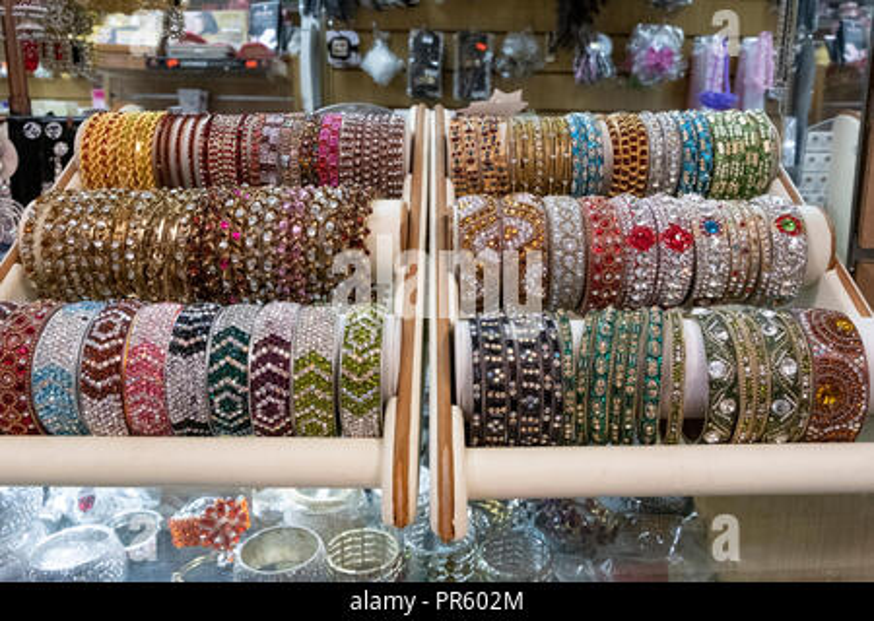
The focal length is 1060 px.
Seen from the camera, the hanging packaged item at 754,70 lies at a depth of 55.0 inches.
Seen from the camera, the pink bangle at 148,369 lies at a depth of 21.0 inches.
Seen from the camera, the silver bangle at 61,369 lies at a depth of 20.9 inches.
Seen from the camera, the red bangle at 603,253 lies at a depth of 23.5 inches.
